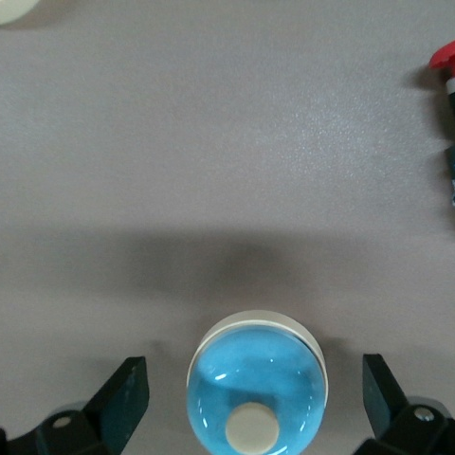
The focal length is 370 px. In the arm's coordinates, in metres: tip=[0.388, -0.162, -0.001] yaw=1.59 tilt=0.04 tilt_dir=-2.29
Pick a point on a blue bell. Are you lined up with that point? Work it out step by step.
Blue bell: at (257, 390)
Going straight down, the gripper lands at: (254, 362)
Error right in the picture ≈ 0.004 m
Error up in the picture ≈ 0.002 m
Picture right, in the arm's axes = (cos(yaw), sin(yaw)) = (cos(1.59), sin(1.59)) = (-0.019, 1.000)
Picture up, in the arm's axes = (-sin(yaw), cos(yaw)) = (-1.000, -0.019)
Move = error right × picture right + error up × picture up = 0.004 × (-0.019, 1.000) + 0.002 × (-1.000, -0.019) = (-0.002, 0.004) m
Goal = tip + move = (0.388, -0.162) + (-0.002, 0.004) = (0.386, -0.158) m
Distance to move = √((-0.002)² + 0.004²) = 0.004 m
Lined up (within 0.02 m)? 0.004 < 0.02, so yes
